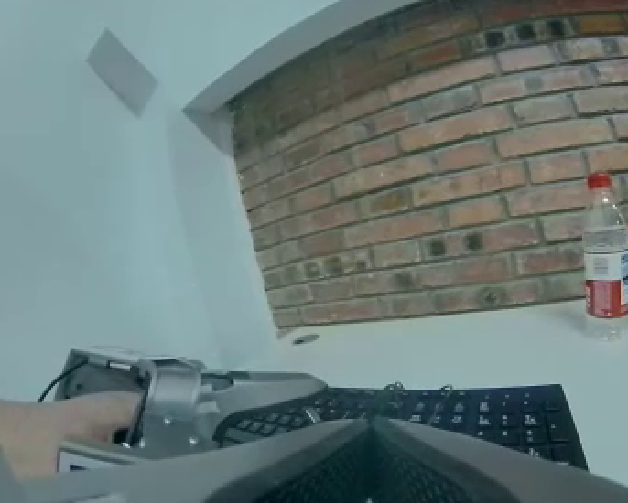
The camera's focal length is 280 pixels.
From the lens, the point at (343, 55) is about 65 centimeters away.
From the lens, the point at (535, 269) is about 45 centimeters away.
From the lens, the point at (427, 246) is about 58 centimeters away.
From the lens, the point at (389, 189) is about 62 centimeters away.
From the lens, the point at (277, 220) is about 81 centimeters away.
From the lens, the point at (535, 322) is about 38 centimeters away.
